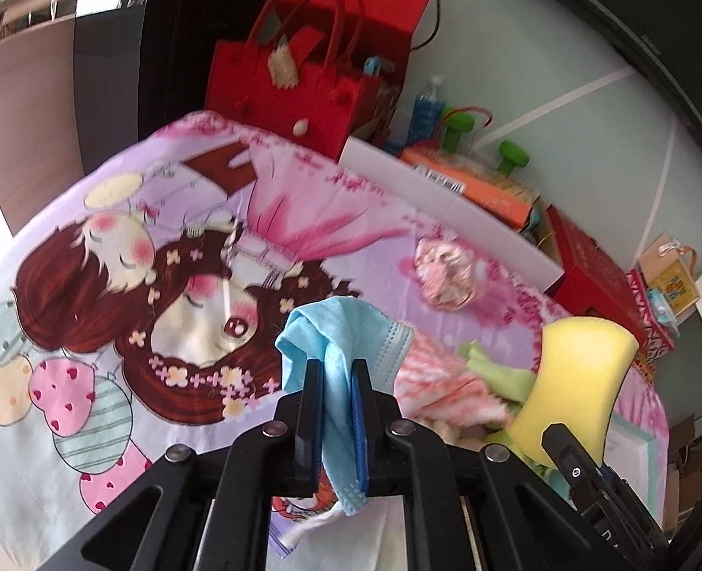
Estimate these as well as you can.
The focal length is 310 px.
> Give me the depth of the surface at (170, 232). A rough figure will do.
Approx. 25 cm.
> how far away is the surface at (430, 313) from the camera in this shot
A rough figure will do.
Approx. 31 cm.
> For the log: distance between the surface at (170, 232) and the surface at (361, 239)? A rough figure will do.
Approx. 20 cm.
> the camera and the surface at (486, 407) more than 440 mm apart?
No.
